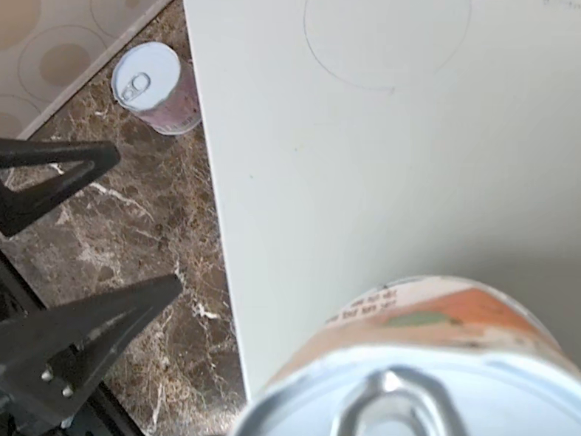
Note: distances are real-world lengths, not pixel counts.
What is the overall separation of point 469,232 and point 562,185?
3.1cm

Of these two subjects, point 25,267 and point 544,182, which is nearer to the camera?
point 544,182

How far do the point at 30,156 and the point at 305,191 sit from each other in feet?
0.701

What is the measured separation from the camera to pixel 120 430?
0.551m

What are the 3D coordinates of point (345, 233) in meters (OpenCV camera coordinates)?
(0.018, 0.004, 0.153)

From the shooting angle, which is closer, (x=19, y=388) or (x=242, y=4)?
(x=242, y=4)

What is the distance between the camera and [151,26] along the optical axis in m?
0.674

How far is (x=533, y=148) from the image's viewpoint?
138mm

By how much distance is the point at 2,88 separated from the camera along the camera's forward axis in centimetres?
69.6

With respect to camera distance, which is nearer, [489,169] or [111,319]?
[489,169]

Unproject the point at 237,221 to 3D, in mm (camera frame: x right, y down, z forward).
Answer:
(-14, 0, 166)

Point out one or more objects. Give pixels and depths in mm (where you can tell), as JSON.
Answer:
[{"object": "held can", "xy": [438, 322]}, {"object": "counter", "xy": [568, 83], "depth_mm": 139}]

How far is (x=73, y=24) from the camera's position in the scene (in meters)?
0.693

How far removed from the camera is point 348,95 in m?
0.164

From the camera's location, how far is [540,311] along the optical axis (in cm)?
12.7

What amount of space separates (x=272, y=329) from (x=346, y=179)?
4.6 centimetres

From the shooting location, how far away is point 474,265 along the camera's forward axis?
0.448ft

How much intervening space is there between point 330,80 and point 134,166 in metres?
0.494
